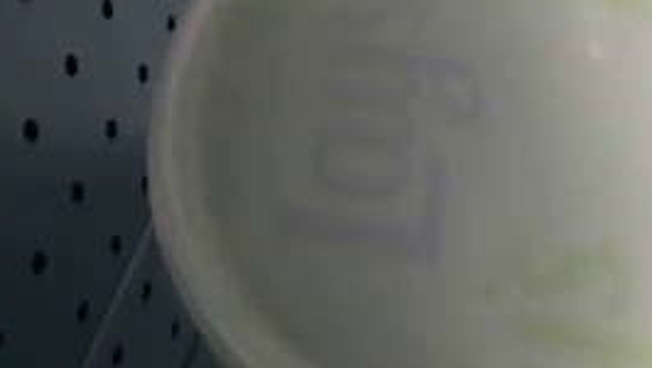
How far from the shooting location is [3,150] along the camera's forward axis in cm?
24.8

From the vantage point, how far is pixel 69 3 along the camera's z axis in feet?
0.895

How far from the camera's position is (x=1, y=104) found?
0.815ft

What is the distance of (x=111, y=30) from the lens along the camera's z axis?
0.948 ft

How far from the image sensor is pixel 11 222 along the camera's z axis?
0.813 feet

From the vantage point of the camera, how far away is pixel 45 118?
26.4cm

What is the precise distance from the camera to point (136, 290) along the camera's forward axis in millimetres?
298

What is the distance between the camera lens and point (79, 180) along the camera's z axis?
0.276 meters

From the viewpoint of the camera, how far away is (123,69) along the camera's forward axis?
29.4 cm
